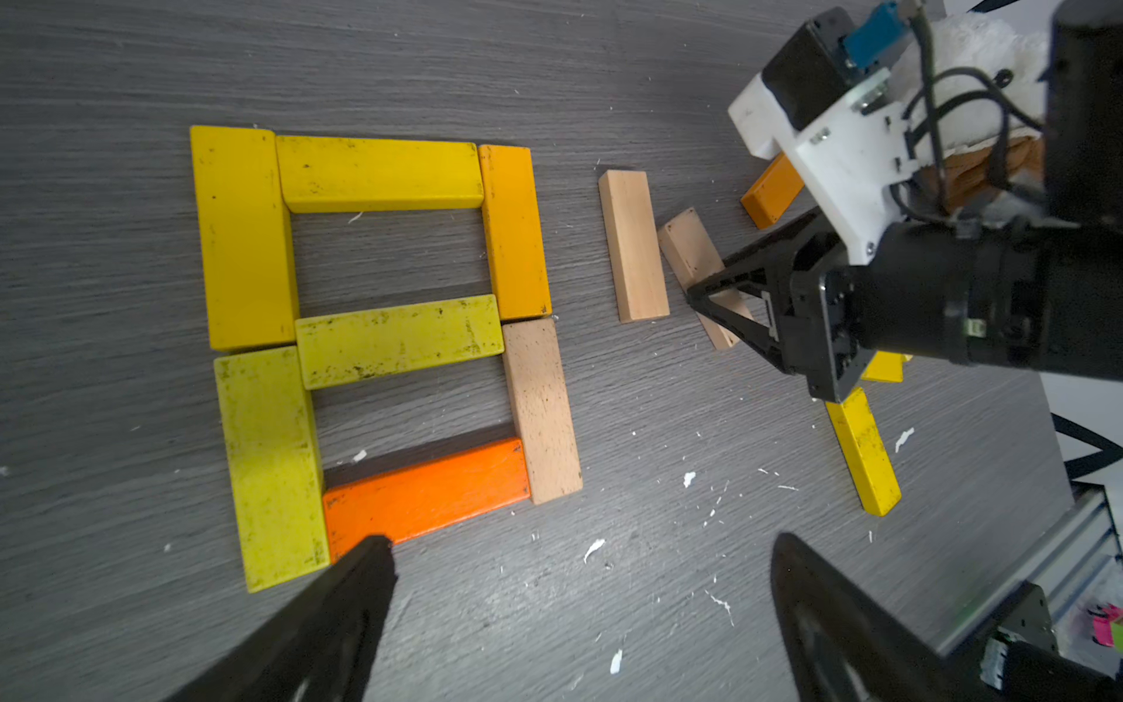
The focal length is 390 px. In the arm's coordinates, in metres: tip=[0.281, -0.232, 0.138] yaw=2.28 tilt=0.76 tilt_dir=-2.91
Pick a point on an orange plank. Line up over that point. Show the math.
Orange plank: at (430, 495)
Where the gripper would land: (484, 488)
Offset right in the image ≈ -0.024 m
Offset up in the image ≈ -0.002 m
Image right, in the arm's axes = (cos(yaw), sin(yaw)) = (cos(2.28), sin(2.28)) = (-0.651, 0.759)
Image up, in the arm's axes = (-sin(yaw), cos(yaw)) = (-0.759, -0.651)
Move = offset right × image right + offset up × image up = -0.024 × (-0.651, 0.759) + (-0.002) × (-0.759, -0.651) = (0.017, -0.017) m
Goal = tip + move = (0.281, -0.232) + (0.017, -0.017) = (0.298, -0.249) m
Length of the move = √(0.017² + (-0.017)²) = 0.024 m
Lined up already (within 0.02 m)? 0.024 ≥ 0.02, so no
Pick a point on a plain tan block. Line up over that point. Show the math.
Plain tan block: at (626, 198)
Where the gripper would land: (484, 488)
Offset right in the image ≈ 0.082 m
Offset up in the image ≈ 0.158 m
Image right, in the arm's axes = (cos(yaw), sin(yaw)) = (cos(2.28), sin(2.28)) = (-0.651, 0.759)
Image up, in the arm's axes = (-sin(yaw), cos(yaw)) = (-0.759, -0.651)
Move = offset right × image right + offset up × image up = 0.082 × (-0.651, 0.759) + 0.158 × (-0.759, -0.651) = (-0.173, -0.041) m
Goal = tip + move = (0.281, -0.232) + (-0.173, -0.041) = (0.108, -0.273) m
Length of the move = √((-0.173)² + (-0.041)²) = 0.178 m
Lined up already (within 0.02 m)? 0.178 ≥ 0.02, so no
